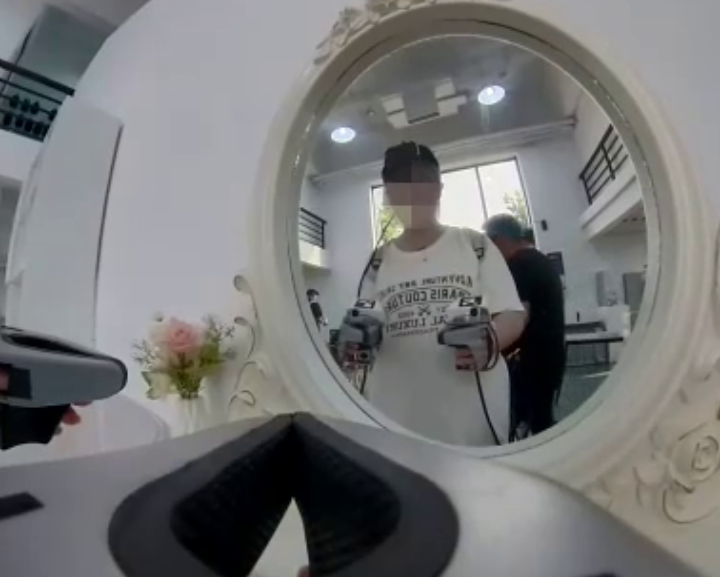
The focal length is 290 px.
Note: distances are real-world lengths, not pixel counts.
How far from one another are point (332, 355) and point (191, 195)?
0.440m

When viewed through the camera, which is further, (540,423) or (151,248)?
(151,248)

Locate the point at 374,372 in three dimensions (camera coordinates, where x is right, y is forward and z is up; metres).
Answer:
(0.019, 0.354, -0.103)

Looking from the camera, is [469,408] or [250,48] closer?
[469,408]

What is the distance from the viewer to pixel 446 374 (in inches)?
13.03

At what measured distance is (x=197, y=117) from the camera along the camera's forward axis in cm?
53.2

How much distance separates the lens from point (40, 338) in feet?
0.448

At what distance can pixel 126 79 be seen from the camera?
2.895ft

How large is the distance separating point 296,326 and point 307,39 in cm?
49.2

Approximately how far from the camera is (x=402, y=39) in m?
0.367

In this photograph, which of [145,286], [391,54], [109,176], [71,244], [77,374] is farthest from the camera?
[109,176]

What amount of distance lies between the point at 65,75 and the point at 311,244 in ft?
15.057

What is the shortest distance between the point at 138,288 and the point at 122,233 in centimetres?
23.9

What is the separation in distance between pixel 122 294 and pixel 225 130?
1.774 ft

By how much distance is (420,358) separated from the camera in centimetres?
34.1

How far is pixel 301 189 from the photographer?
1.345 ft

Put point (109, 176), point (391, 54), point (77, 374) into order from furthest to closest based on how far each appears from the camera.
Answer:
point (109, 176) → point (391, 54) → point (77, 374)

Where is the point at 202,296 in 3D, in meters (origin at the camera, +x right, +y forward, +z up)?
(-0.276, 0.458, -0.016)

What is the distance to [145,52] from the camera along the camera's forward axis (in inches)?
32.11

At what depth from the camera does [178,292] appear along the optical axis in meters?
0.496

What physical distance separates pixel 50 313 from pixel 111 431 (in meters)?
0.449

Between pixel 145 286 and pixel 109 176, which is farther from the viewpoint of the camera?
pixel 109 176

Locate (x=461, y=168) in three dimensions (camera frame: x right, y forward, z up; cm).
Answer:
(13.2, 34.7, 14.7)
